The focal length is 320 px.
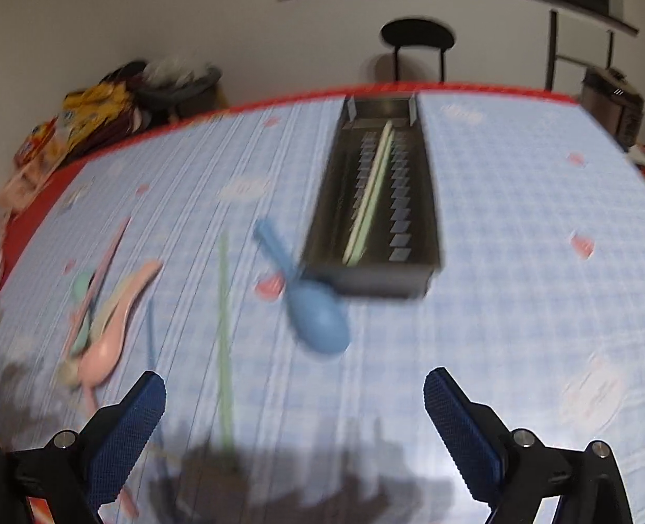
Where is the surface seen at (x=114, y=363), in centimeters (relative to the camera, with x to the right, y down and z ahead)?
(-18.4, 8.9, 23.2)

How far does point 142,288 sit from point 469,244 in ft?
1.043

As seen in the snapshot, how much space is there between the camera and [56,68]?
693 millimetres

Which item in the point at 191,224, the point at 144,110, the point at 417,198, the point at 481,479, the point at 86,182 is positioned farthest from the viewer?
the point at 144,110

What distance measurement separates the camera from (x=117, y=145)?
0.608m

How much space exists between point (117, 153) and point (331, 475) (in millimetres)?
710

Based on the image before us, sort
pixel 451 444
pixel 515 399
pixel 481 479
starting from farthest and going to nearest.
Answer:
1. pixel 515 399
2. pixel 451 444
3. pixel 481 479

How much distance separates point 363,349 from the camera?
21.7 cm

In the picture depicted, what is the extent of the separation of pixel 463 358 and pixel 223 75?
1345 millimetres

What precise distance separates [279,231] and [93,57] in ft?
4.362

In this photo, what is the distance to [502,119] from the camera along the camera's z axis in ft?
1.248

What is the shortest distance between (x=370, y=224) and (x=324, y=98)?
32.1 centimetres

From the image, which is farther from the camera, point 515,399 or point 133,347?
point 133,347

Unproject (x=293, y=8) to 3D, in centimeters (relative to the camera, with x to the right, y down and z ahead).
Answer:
(-8.0, -93.8, 90.9)

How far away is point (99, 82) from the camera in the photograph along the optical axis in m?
0.920

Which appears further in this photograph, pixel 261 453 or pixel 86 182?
pixel 86 182

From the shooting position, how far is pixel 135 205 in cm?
40.2

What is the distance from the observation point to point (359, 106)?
0.394 metres

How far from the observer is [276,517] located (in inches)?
5.96

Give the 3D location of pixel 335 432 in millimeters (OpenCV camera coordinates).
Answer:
(10, 108, 184)

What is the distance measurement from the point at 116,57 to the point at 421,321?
1572 mm

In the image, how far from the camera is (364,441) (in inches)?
6.96

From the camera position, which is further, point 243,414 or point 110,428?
point 243,414
